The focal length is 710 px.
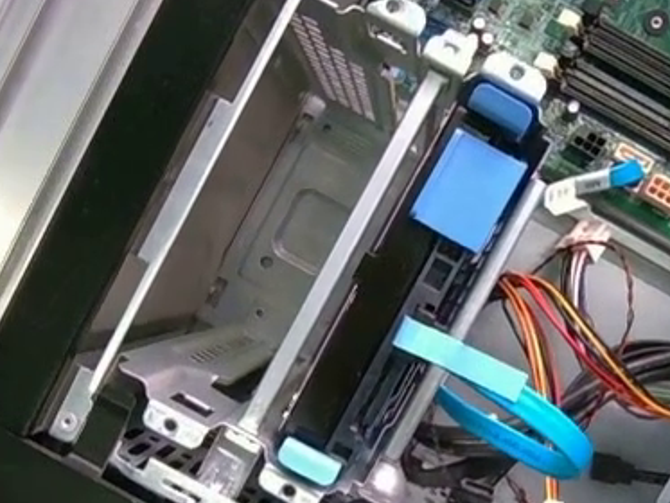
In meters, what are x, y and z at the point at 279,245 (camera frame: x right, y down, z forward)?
(-0.026, -0.002, 0.346)

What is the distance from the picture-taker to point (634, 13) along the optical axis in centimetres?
31.7

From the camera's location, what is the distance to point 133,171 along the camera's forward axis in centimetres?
17.8

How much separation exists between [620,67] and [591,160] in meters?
0.04

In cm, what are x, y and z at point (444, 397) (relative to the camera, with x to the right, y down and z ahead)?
(3.7, 4.9, 23.4)

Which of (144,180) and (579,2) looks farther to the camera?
(579,2)

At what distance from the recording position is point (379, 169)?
192 millimetres

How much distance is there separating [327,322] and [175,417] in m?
0.05

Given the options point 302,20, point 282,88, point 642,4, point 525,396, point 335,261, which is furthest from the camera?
point 642,4

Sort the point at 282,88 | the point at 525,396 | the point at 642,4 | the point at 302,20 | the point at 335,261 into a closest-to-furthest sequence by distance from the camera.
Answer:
the point at 525,396, the point at 335,261, the point at 302,20, the point at 282,88, the point at 642,4

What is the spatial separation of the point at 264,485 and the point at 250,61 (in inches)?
4.30

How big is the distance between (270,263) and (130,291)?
0.16 metres

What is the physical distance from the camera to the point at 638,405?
0.26 meters

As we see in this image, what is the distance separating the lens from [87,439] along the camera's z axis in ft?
0.60

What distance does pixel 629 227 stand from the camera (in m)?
0.32

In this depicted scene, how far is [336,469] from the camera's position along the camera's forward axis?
0.18 meters

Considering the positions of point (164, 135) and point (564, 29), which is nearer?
point (164, 135)

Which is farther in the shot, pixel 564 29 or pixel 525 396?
pixel 564 29

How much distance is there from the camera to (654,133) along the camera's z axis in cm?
31.0

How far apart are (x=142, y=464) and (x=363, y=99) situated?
168 mm

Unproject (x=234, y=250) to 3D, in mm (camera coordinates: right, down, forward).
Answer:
(-47, 0, 347)

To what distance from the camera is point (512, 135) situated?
18.8cm

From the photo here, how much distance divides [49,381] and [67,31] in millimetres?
238
